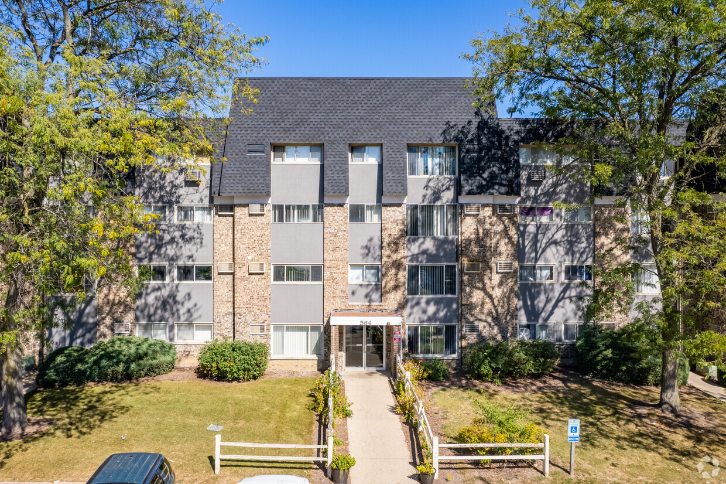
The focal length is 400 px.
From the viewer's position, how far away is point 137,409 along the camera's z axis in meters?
13.4

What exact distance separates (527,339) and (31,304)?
18526 mm

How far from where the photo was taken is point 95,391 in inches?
586

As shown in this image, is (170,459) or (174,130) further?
(174,130)

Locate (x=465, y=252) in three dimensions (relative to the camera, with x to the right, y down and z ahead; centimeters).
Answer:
(456, 48, 1766)

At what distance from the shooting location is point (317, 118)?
17.9 m

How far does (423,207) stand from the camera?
58.4 ft

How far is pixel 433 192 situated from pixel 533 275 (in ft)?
20.1

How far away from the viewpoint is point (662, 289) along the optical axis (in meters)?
12.6

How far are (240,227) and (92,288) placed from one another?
702 centimetres

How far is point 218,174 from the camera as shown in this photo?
1759cm

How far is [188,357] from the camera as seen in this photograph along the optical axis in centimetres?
1783

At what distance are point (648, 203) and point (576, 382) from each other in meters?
7.79

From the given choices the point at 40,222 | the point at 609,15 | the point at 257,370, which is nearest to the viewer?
the point at 40,222

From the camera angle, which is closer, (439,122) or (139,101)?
(139,101)

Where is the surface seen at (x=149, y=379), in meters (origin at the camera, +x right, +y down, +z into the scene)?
(-8.74, 5.63, 16.20)

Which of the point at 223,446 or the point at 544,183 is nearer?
the point at 223,446

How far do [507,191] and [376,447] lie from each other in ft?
38.8

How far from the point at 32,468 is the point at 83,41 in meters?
12.3

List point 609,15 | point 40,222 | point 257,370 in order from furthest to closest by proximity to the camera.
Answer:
point 257,370, point 609,15, point 40,222

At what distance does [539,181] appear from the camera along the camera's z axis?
60.0ft

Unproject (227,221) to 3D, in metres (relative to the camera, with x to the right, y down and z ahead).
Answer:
(-6.06, -0.90, 17.69)

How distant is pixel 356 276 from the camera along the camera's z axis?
1767 centimetres
